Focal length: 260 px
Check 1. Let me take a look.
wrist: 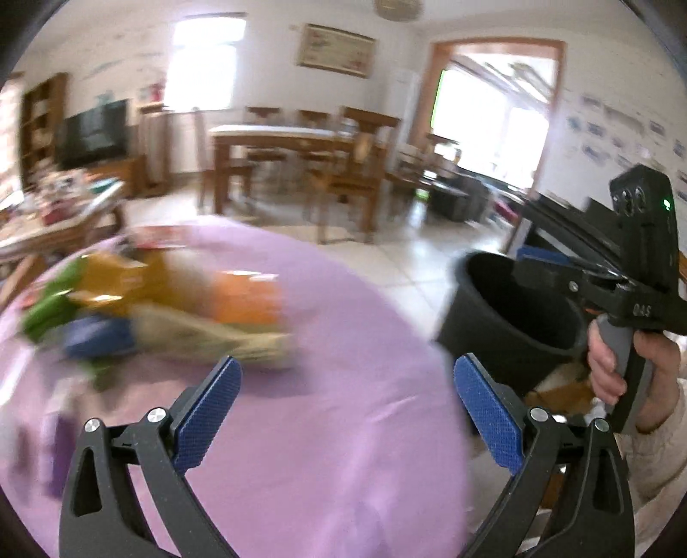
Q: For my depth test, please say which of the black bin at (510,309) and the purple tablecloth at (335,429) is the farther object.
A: It would be the black bin.
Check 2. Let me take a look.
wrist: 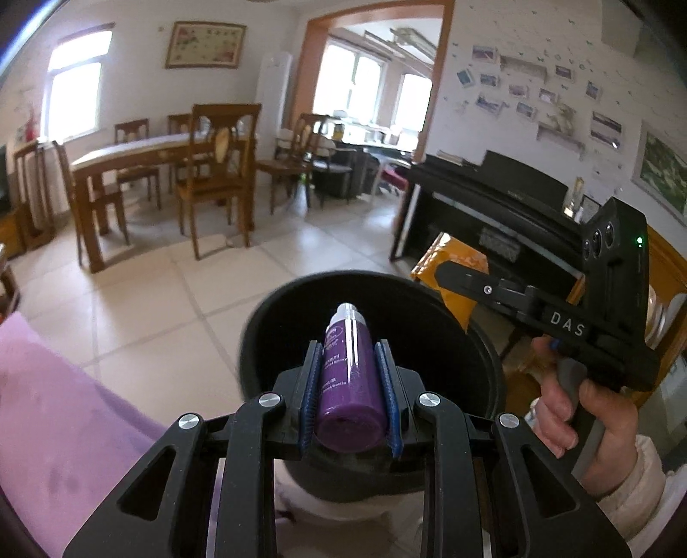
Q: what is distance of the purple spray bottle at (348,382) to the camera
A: 0.090 metres or so.
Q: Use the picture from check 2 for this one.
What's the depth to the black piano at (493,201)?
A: Roughly 1.204 metres.
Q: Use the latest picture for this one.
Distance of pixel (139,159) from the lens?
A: That's 1.077 metres.
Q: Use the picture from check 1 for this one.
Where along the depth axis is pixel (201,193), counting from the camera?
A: I'd estimate 1.957 metres.
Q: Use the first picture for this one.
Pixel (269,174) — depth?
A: About 2.880 metres.
